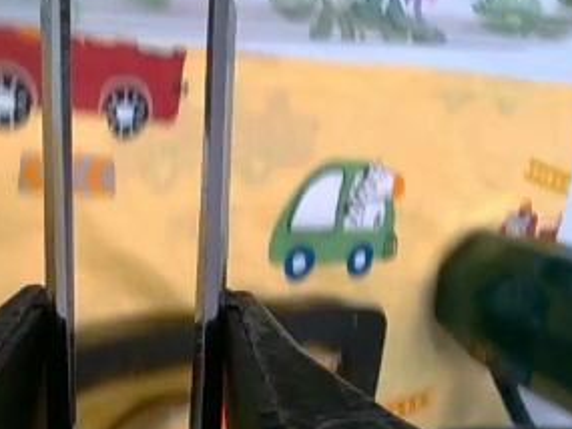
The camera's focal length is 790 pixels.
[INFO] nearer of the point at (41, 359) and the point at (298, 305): point at (41, 359)
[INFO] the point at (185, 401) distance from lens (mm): 313
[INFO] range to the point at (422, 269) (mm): 440
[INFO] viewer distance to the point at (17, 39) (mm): 247
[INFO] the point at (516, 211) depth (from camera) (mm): 486
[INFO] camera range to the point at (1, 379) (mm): 97
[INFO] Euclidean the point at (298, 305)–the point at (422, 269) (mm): 91
